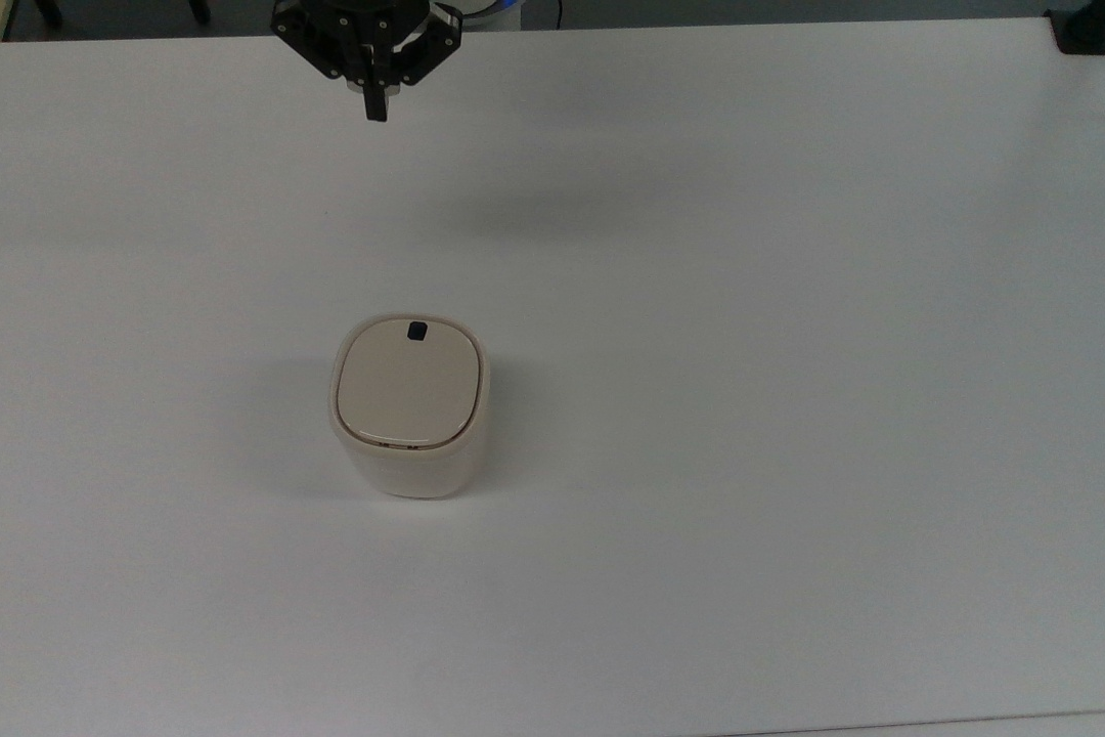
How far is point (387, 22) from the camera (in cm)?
58.3
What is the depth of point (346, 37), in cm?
59.8
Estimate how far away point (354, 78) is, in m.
0.638
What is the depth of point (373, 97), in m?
0.671
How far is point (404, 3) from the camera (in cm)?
57.9
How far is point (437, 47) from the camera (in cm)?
61.0
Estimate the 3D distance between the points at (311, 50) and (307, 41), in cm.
0.8
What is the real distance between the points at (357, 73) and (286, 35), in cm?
5.2
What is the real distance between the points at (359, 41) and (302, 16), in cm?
3.9
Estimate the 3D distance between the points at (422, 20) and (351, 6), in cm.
5.8
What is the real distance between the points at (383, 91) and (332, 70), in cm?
4.1
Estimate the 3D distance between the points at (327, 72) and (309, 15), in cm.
4.1
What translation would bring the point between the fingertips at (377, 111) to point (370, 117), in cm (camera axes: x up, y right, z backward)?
-0.7, -0.3, 0.9
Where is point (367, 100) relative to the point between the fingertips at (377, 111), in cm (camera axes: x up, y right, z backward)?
0.0, -0.2, 2.5
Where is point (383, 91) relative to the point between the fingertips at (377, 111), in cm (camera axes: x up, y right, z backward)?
0.6, 0.9, 2.9
